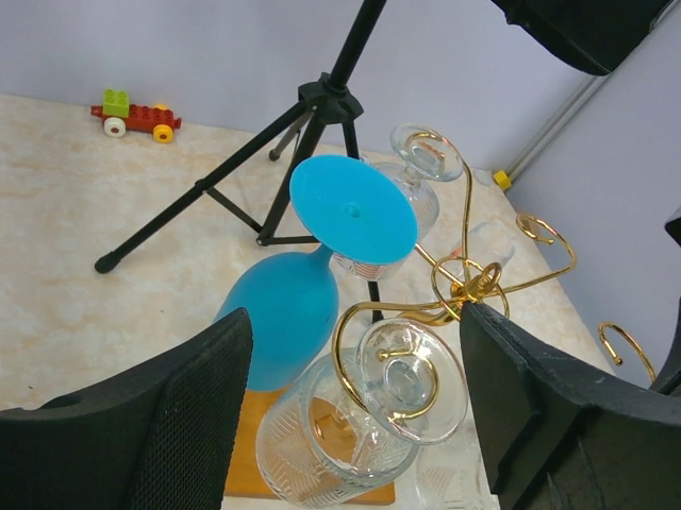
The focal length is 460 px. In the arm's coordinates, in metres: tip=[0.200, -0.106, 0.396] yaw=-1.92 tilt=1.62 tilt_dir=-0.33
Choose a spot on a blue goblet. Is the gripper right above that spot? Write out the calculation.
Blue goblet: pixel (352, 207)
Spot straight below the gripper: (257, 446)
Error right in the picture ≈ 0.012 m
Error up in the picture ≈ 0.098 m
Picture right, in the arm's axes = (cos(yaw), sin(yaw)) = (cos(-1.92), sin(-1.92)) = (-0.342, -0.940)
Picture up, in the arm's axes = (-sin(yaw), cos(yaw)) = (0.940, -0.342)
Move = error right × picture right + error up × picture up = 0.012 × (-0.342, -0.940) + 0.098 × (0.940, -0.342) = (0.088, -0.045) m
New position = tip + move = (0.200, -0.106) + (0.088, -0.045) = (0.288, -0.151) m
Length of the move = √(0.088² + (-0.045)²) = 0.099 m
Lined up (within 0.02 m)? 0.099 ≥ 0.02, so no
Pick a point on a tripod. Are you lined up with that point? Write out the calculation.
Tripod: pixel (327, 106)
Spot straight below the gripper: (257, 446)
Error right in the picture ≈ 0.013 m
Error up in the picture ≈ 0.326 m
Picture right, in the arm's axes = (cos(yaw), sin(yaw)) = (cos(-1.92), sin(-1.92)) = (-0.342, -0.940)
Picture up, in the arm's axes = (-sin(yaw), cos(yaw)) = (0.940, -0.342)
Move = error right × picture right + error up × picture up = 0.013 × (-0.342, -0.940) + 0.326 × (0.940, -0.342) = (0.302, -0.124) m
New position = tip + move = (0.200, -0.106) + (0.302, -0.124) = (0.502, -0.230) m
Length of the move = √(0.302² + (-0.124)²) = 0.326 m
Lined up (within 0.02 m)? 0.326 ≥ 0.02, so no
